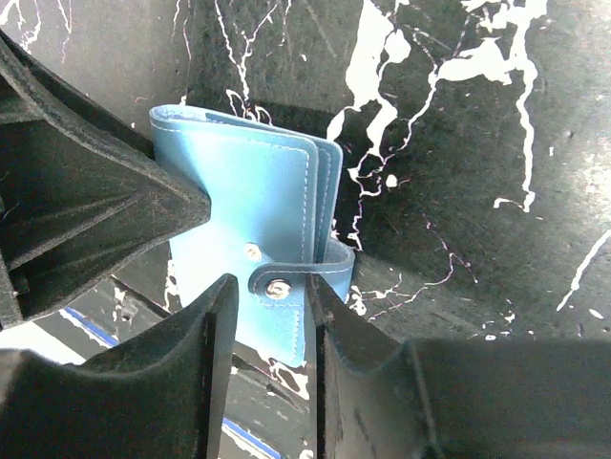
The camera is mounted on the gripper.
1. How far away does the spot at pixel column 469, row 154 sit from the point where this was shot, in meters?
0.131 m
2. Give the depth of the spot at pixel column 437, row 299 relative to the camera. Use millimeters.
162 mm
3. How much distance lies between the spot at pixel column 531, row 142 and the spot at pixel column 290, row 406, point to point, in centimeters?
19.8 cm
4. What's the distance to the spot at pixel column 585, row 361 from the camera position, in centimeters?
3.3 cm
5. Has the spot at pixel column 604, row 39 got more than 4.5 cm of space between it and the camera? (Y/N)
Y
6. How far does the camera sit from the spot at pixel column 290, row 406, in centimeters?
24.9 cm
